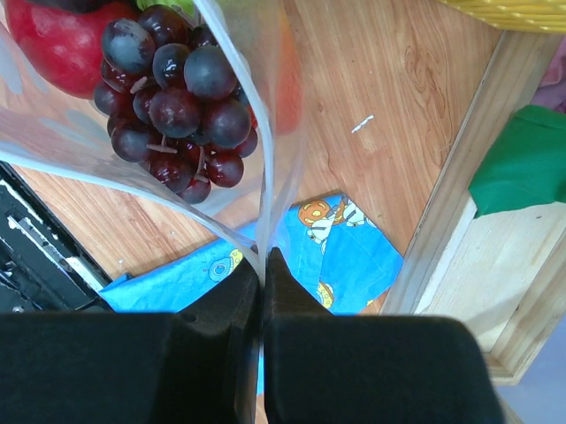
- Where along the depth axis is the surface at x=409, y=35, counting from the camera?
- 31.3 cm
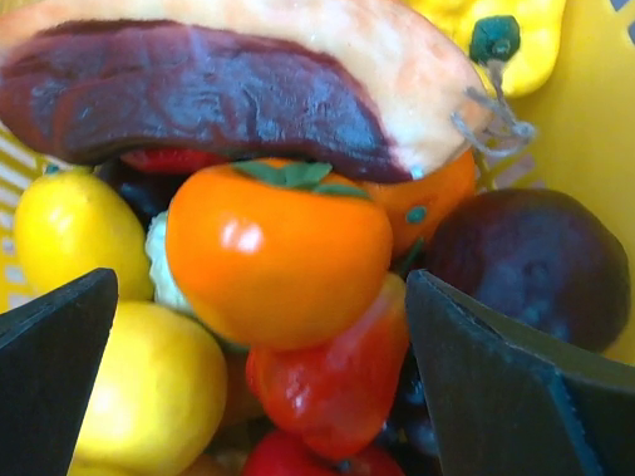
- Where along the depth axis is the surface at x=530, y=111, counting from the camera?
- 24.0 cm
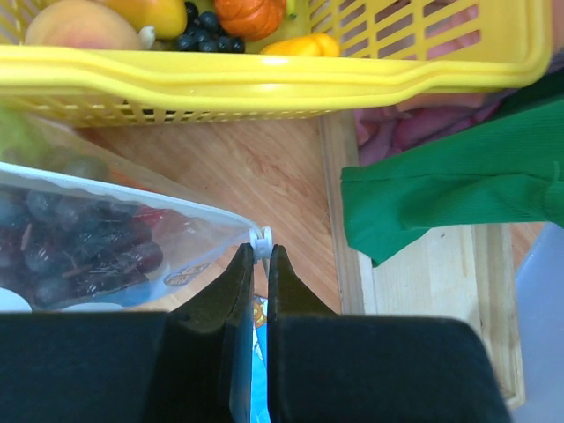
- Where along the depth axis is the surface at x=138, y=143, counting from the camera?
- 33.9 cm
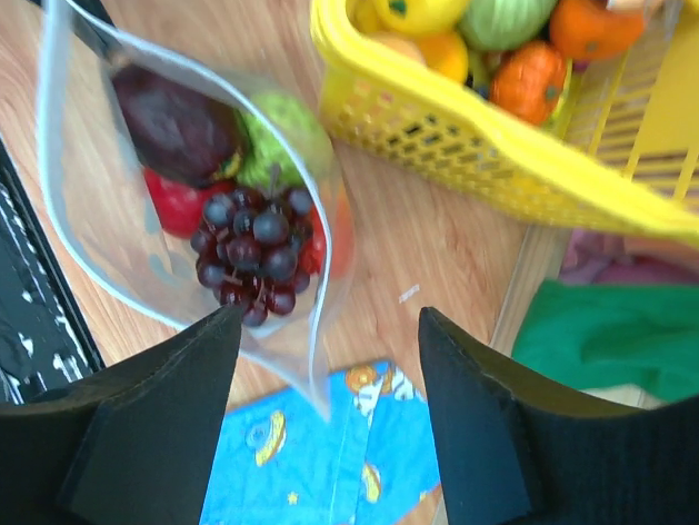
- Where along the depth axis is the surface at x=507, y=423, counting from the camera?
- 7.0 cm
